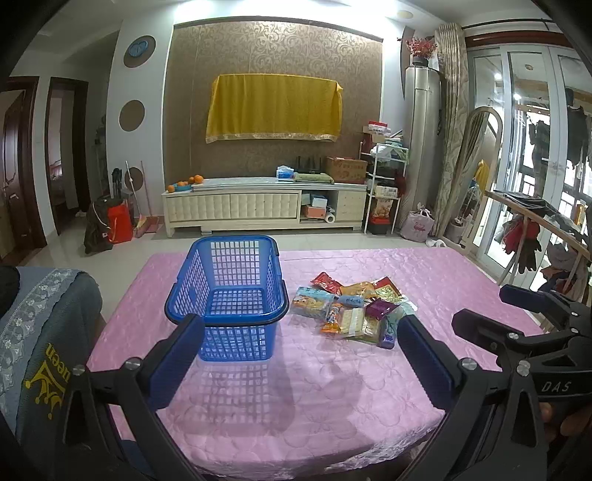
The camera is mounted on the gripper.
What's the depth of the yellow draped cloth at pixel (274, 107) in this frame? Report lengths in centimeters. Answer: 163.2 cm
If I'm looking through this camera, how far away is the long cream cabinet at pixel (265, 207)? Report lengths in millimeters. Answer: 1742 mm
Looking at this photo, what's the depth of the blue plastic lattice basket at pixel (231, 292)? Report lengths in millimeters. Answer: 502 mm
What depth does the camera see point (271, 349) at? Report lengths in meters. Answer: 0.341 m
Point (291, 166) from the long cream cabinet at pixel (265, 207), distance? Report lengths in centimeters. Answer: 51.4 cm
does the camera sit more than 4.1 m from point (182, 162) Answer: No
